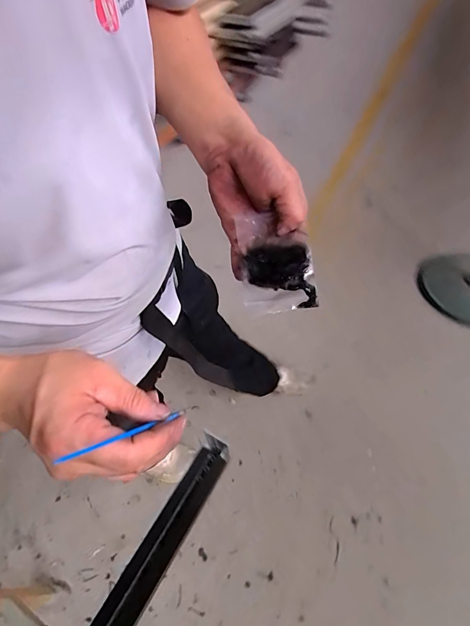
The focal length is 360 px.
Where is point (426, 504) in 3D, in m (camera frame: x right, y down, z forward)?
(0.605, 0.608, 1.130)

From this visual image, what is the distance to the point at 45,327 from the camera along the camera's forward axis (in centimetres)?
33.4

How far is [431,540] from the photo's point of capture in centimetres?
106.2

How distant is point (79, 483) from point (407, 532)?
1038 mm

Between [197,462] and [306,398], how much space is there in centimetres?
94.4

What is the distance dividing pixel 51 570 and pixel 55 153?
1257 mm

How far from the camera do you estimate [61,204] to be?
24.7 cm

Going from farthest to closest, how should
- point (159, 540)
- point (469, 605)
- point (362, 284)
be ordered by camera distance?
point (362, 284) > point (469, 605) > point (159, 540)

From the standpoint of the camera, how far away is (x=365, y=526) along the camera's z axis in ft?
3.606

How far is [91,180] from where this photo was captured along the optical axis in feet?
0.877

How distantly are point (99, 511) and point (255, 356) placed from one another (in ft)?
2.281

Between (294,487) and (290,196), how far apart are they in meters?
1.097

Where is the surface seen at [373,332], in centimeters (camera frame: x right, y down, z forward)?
(78.6, 11.2, 202.8)

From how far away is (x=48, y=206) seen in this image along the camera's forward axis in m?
0.238

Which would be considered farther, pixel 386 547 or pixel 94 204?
pixel 386 547

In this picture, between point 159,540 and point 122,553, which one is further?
point 122,553

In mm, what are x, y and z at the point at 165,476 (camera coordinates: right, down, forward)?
(-223, 527, 1148)

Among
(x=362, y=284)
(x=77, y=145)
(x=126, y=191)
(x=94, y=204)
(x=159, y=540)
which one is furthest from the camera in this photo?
(x=362, y=284)

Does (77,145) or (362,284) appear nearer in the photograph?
(77,145)

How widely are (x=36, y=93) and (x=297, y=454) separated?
1.246m

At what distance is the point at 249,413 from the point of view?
4.288 ft

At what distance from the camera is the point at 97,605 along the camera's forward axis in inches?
39.24

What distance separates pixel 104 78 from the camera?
9.59 inches
